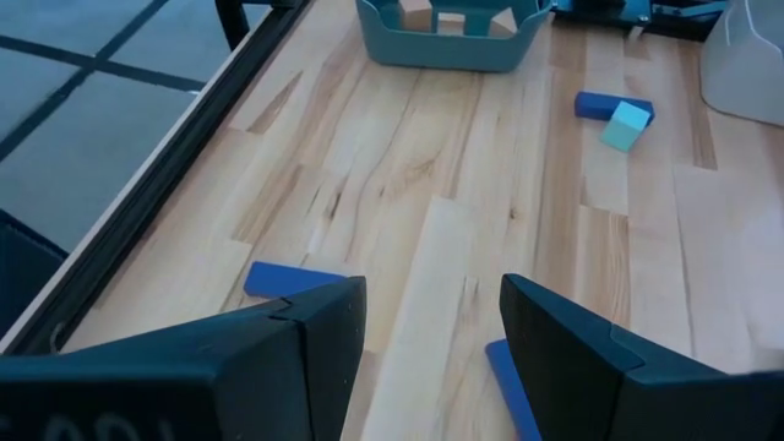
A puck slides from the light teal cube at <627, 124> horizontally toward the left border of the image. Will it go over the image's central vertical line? yes
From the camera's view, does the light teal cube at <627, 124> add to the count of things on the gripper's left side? no
